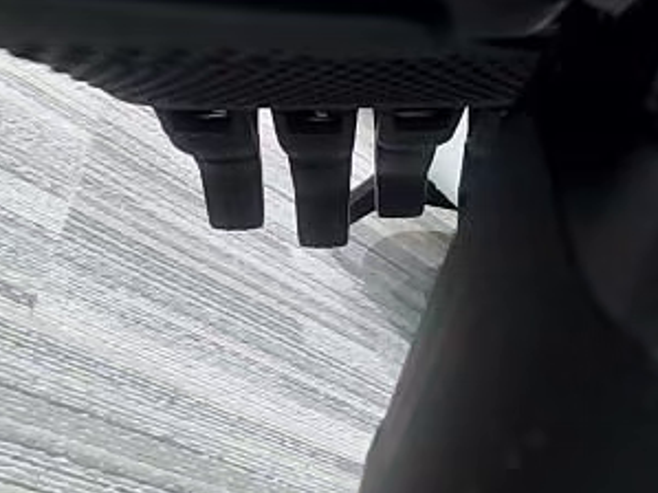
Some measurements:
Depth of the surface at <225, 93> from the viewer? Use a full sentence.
From where the picture was taken, the surface at <225, 93> is about 8.7 centimeters away.
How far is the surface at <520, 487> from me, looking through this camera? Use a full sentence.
In this image, the depth of the surface at <520, 487> is roughly 6.3 centimeters.
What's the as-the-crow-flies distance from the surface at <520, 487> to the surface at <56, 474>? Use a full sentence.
The direct distance between the surface at <520, 487> and the surface at <56, 474> works out to 33.7 centimeters.
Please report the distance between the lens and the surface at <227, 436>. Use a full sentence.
The camera is separated from the surface at <227, 436> by 46.4 centimeters.
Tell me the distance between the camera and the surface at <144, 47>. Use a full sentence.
Seen from the camera, the surface at <144, 47> lies at a depth of 6.9 centimeters.
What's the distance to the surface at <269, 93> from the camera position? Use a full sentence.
The camera depth at the surface at <269, 93> is 8.7 centimeters.
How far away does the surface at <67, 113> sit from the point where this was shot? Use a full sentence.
The camera sees the surface at <67, 113> at a depth of 58.3 centimeters.
